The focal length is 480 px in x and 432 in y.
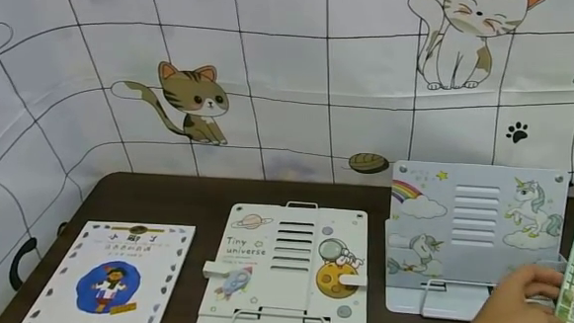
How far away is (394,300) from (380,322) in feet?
0.12

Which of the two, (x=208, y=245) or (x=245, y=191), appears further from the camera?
(x=245, y=191)

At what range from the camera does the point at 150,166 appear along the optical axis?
33.95 inches

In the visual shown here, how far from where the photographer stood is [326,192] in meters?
0.80

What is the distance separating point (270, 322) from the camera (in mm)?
629

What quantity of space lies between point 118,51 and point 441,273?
562 mm

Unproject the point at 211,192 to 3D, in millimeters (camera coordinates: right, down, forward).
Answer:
(-126, 55, 819)

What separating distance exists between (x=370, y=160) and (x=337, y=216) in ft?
0.35

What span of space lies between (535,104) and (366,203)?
294mm

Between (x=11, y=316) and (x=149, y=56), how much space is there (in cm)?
41.4

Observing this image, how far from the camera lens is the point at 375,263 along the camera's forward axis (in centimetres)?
65.5

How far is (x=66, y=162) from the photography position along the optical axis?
766mm

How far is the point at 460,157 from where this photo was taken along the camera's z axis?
692 millimetres

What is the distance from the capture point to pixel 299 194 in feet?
2.62

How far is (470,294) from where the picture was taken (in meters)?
0.63

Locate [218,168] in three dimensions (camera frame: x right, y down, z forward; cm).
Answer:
(-11.8, 1.2, 83.6)

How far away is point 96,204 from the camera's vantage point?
811 mm

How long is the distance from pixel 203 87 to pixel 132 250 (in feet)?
0.92

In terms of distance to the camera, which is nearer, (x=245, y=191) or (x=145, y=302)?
(x=145, y=302)

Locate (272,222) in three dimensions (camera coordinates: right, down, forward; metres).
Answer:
(-0.021, 0.099, 0.739)
